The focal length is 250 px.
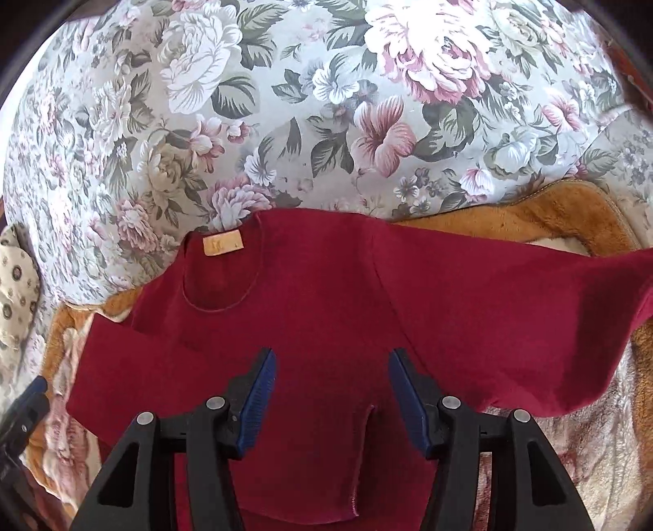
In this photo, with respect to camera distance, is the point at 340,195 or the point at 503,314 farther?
the point at 340,195

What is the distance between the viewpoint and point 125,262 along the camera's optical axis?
278 mm

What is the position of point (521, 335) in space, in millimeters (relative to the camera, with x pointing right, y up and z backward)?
(114, -27, -115)

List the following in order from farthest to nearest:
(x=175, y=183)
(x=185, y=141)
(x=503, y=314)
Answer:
(x=175, y=183), (x=185, y=141), (x=503, y=314)

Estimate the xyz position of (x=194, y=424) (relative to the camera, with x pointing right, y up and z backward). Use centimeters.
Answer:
(-4.2, -4.2, -6.2)

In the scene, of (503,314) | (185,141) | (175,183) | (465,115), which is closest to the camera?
(503,314)

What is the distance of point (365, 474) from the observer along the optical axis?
0.115m

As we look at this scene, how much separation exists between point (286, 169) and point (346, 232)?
78mm

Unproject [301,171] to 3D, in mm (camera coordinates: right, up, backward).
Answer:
(-23, 103, -202)

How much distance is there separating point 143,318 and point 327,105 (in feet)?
0.962

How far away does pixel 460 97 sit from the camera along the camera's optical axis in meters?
0.144

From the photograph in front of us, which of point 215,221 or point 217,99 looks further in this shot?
point 215,221

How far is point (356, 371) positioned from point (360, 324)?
1.27 inches

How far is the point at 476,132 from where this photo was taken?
0.158 metres

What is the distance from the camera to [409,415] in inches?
3.14

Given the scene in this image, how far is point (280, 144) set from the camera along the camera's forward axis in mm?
187

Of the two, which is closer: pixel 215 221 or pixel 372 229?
pixel 372 229

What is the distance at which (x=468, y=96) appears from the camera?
141 mm

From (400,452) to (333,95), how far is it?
259 millimetres

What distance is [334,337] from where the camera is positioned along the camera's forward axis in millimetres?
169

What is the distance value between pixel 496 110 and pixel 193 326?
0.340 meters

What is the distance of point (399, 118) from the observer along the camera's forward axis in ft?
0.544

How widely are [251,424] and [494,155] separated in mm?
260
